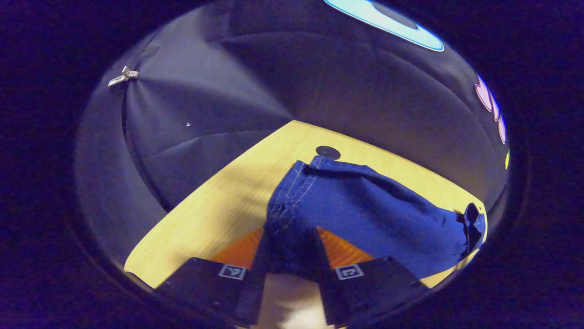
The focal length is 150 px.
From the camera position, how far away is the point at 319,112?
35.1cm

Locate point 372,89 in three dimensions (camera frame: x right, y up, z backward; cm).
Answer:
(17.3, 18.7, -23.6)

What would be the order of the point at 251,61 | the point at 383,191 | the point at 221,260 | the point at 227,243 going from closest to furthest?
the point at 221,260 < the point at 227,243 < the point at 383,191 < the point at 251,61

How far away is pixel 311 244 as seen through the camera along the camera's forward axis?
13.1 centimetres

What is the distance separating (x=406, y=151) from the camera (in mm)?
311

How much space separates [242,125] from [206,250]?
0.359 metres

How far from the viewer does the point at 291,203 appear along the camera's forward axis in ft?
0.599

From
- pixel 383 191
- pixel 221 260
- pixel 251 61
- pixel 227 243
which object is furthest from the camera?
pixel 251 61

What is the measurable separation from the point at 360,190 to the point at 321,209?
6.8cm

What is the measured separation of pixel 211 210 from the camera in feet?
0.533

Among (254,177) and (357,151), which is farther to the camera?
(357,151)

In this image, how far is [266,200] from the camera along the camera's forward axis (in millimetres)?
187

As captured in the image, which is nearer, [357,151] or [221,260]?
[221,260]

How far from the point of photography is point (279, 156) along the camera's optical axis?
269mm

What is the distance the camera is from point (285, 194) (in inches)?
7.62

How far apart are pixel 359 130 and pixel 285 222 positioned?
317mm

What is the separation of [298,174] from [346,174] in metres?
0.076

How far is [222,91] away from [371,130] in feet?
1.305

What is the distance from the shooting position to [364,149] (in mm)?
332

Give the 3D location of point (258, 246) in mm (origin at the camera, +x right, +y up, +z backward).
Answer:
(-27, -74, -100)

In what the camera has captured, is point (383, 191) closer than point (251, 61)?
Yes

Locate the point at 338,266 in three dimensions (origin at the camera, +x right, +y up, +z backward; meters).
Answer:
(0.030, -0.073, -0.070)

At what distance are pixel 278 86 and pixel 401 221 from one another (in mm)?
408
